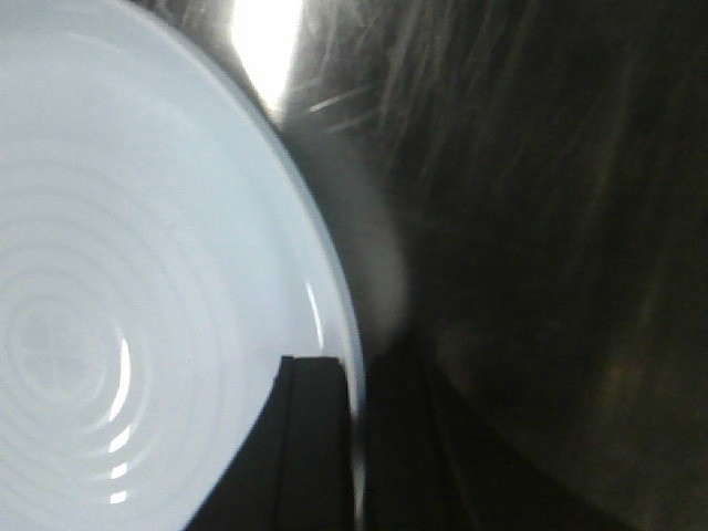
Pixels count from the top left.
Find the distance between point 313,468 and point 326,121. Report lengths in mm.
85 millimeters.
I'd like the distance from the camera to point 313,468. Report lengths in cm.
7.7 centimeters.
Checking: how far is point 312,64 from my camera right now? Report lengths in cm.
13.3 centimeters.
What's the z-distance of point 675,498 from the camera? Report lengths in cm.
12.0 centimeters.
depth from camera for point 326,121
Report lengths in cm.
13.5 centimeters.
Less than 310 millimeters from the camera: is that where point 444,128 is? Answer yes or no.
Yes.
